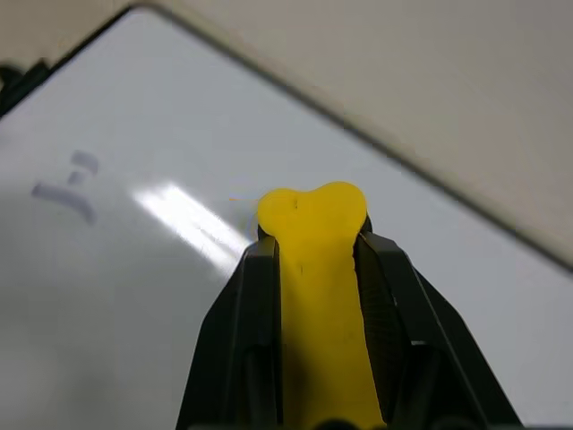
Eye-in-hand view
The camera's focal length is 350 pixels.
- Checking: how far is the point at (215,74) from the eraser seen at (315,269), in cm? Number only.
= 11.3
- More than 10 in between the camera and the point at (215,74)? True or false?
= false
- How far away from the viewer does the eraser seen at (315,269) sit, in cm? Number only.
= 9.7
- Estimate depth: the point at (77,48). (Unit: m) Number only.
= 0.172
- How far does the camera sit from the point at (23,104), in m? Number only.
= 0.160
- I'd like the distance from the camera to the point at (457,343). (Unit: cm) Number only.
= 6.3
